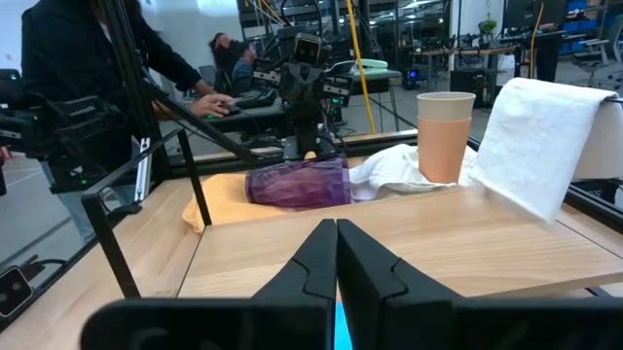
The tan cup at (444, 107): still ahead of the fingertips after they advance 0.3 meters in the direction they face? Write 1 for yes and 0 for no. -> 1
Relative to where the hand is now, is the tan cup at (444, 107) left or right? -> Hmm, right.
